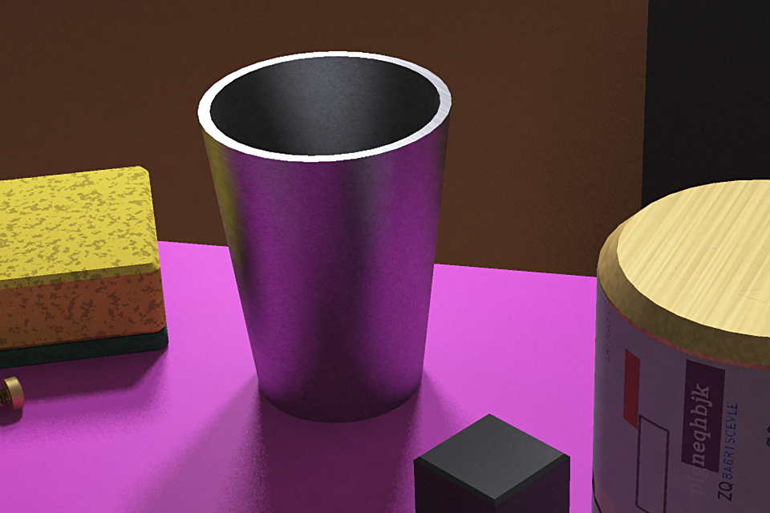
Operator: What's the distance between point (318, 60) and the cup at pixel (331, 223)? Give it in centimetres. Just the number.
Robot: 6.6
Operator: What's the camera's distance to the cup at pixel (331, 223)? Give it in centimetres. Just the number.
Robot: 50.0
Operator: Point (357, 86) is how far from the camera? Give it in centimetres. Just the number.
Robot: 54.8
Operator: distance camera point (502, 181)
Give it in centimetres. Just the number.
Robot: 201.9
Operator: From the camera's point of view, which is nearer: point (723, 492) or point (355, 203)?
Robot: point (723, 492)
